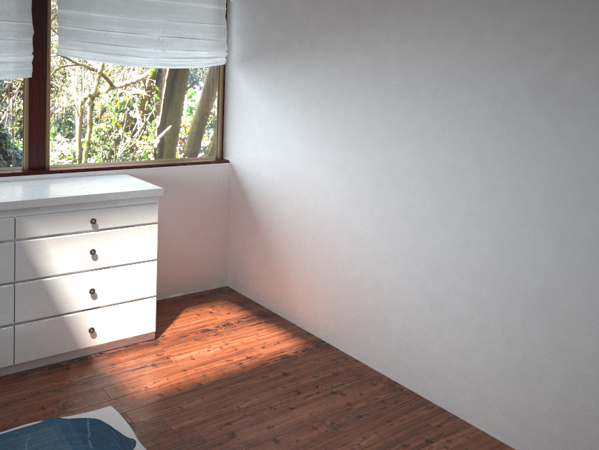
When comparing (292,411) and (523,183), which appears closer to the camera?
(523,183)

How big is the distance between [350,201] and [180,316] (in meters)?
1.39

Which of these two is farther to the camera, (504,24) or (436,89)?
(436,89)

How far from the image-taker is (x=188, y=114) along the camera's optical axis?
4.23 metres

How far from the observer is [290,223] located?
153 inches

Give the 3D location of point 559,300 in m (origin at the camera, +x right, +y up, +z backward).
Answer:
(1.03, -0.29, -2.49)

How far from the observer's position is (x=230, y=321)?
396 cm

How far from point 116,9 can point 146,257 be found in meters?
1.56

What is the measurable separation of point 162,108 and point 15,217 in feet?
4.54

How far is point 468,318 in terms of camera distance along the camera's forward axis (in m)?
2.87

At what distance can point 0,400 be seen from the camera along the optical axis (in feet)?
9.82

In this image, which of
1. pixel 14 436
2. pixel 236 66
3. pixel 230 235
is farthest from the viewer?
pixel 230 235

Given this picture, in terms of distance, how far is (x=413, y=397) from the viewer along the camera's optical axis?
315 cm

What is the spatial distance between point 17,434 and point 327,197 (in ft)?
6.40

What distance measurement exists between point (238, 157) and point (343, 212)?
1.15 meters

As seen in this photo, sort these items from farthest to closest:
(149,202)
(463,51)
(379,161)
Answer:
(149,202)
(379,161)
(463,51)

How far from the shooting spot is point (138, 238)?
3.44m

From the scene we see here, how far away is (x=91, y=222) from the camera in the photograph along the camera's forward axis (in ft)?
10.6

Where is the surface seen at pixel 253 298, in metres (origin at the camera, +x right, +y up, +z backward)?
(-0.32, -0.49, -4.33)

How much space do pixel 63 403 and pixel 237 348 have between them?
0.97 m

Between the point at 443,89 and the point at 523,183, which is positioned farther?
the point at 443,89

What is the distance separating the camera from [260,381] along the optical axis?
10.7ft

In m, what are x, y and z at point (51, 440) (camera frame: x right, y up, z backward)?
(-0.82, -0.70, -2.17)
